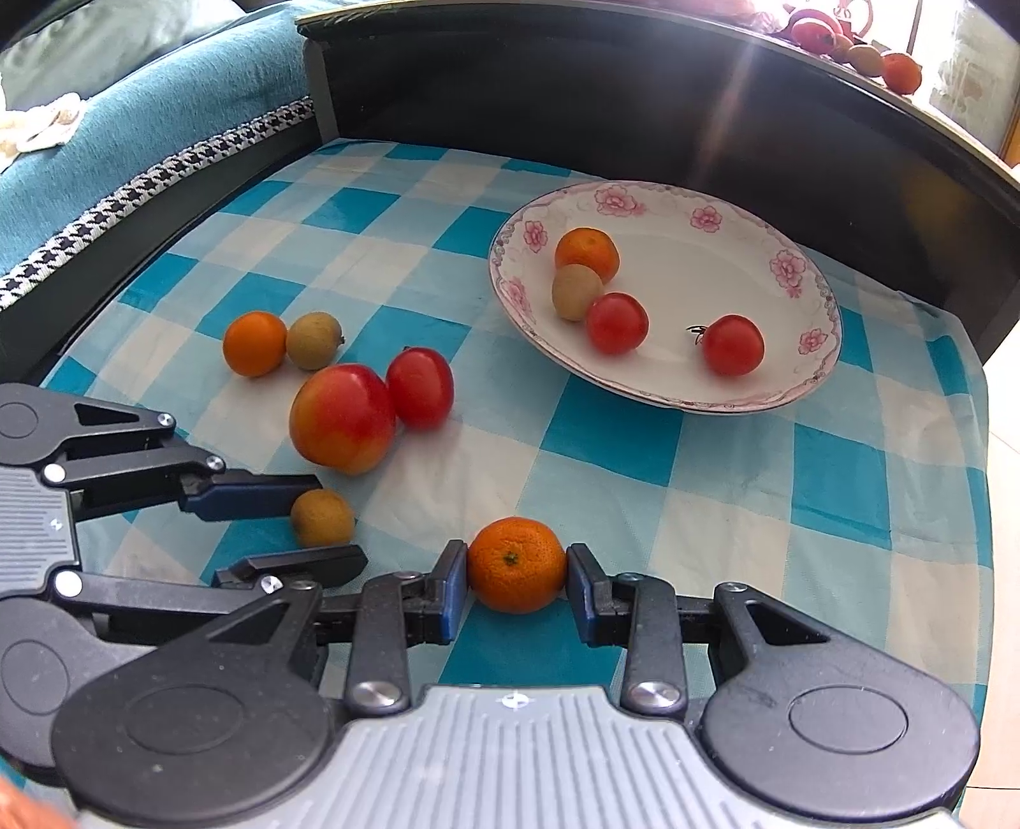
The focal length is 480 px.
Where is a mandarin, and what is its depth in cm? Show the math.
Location: (515, 559)
Endpoints: (517, 516), (517, 613)
Size in pixels = 613 - 516 = 97 px
True size ≈ 2.8 cm
Distance = focal length * true size / size in pixels = 480 * 2.8 / 97 = 13.9 cm
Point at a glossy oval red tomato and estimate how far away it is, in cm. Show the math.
Location: (419, 378)
Endpoints: (420, 347), (420, 429)
Size in pixels = 429 - 347 = 82 px
True size ≈ 3.4 cm
Distance = focal length * true size / size in pixels = 480 * 3.4 / 82 = 19.9 cm
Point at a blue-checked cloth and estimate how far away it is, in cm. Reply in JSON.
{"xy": [848, 502], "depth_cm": 16.9}
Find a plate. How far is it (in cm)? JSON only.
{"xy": [699, 260], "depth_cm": 24.7}
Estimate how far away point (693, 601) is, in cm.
9.3
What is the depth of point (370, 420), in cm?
16.5
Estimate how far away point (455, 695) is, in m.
0.057
